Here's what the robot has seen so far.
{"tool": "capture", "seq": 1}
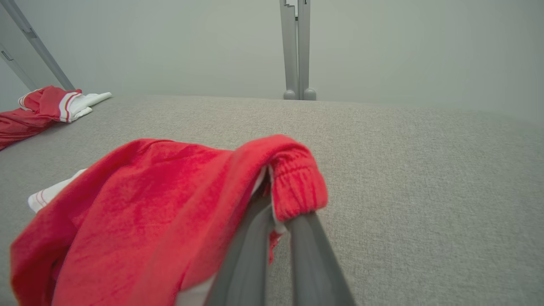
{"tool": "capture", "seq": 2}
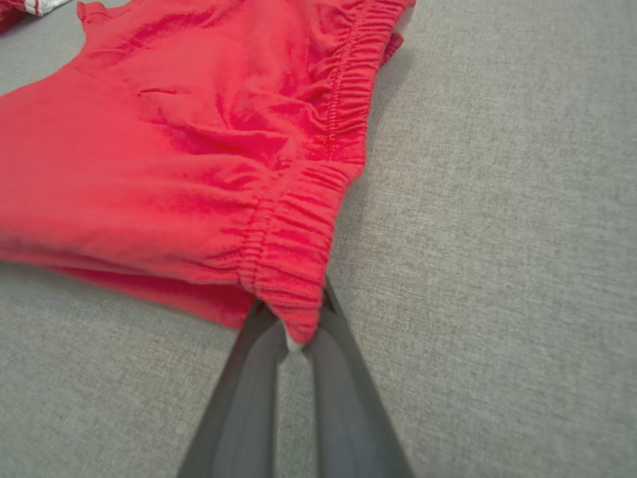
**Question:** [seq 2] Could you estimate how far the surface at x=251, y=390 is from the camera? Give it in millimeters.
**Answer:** I'd estimate 61 millimetres.

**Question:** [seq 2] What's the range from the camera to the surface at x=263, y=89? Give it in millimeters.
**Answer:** Depth: 147 millimetres.

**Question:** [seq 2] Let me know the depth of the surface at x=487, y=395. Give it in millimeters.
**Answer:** It's roughly 103 millimetres from the lens.

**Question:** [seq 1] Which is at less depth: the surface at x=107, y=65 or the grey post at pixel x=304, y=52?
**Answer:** The closer one is the grey post at pixel x=304, y=52.

